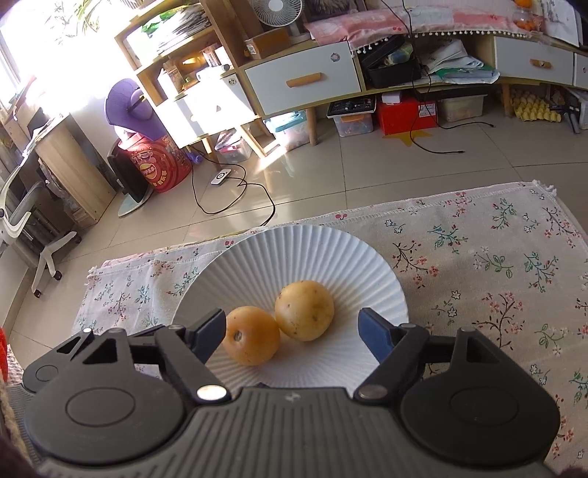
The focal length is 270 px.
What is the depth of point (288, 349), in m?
0.229
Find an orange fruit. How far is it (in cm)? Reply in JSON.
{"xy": [252, 339], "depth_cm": 20.4}
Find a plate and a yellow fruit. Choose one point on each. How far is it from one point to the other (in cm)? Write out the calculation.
Plate: at (250, 274), depth ≈ 27.0 cm
Yellow fruit: at (305, 307), depth ≈ 20.5 cm
Difference in the image plane ≈ 5.5 cm
Depth difference = 27.0 - 20.5 = 6.5 cm
Straight-line distance = √(difference in the image plane² + depth difference²) = √(5.5² + 6.5²) = 8.5 cm
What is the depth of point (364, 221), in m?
0.297
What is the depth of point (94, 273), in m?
0.439
